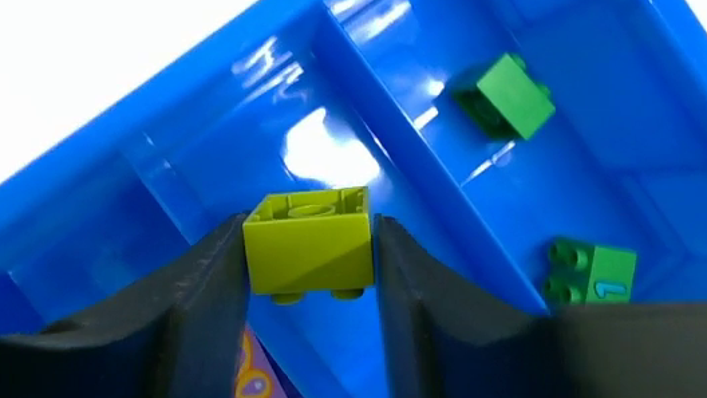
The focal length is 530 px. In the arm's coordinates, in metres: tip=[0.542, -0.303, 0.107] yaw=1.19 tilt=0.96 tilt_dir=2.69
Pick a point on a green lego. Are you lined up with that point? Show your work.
Green lego: pixel (308, 240)
Going straight down, the gripper lands at: (312, 225)
Gap right in the image ≈ -0.002 m
Gap up in the image ≈ -0.004 m
Image right, in the arm's axes = (cos(yaw), sin(yaw)) = (cos(1.19), sin(1.19)) = (0.372, 0.928)
Image up, in the arm's axes = (-sin(yaw), cos(yaw)) = (-0.928, 0.372)
Move = gap right × image right + gap up × image up = -0.002 × (0.372, 0.928) + (-0.004) × (-0.928, 0.372) = (0.003, -0.003) m
Target = tip + move = (0.542, -0.303) + (0.003, -0.003) = (0.545, -0.306) m
Length of the move = √(0.003² + (-0.003)²) = 0.004 m
Lined up (within 0.02 m)? 0.004 < 0.02, so yes
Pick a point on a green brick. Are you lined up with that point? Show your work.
Green brick: pixel (591, 274)
Going straight down, the gripper lands at: (312, 225)
Gap right in the image ≈ 0.116 m
Gap up in the image ≈ -0.024 m
Image right, in the arm's axes = (cos(yaw), sin(yaw)) = (cos(1.19), sin(1.19)) = (0.372, 0.928)
Image up, in the arm's axes = (-sin(yaw), cos(yaw)) = (-0.928, 0.372)
Move = gap right × image right + gap up × image up = 0.116 × (0.372, 0.928) + (-0.024) × (-0.928, 0.372) = (0.065, 0.099) m
Target = tip + move = (0.542, -0.303) + (0.065, 0.099) = (0.607, -0.204) m
Length of the move = √(0.065² + 0.099²) = 0.118 m
Lined up (within 0.02 m)? 0.118 ≥ 0.02, so no
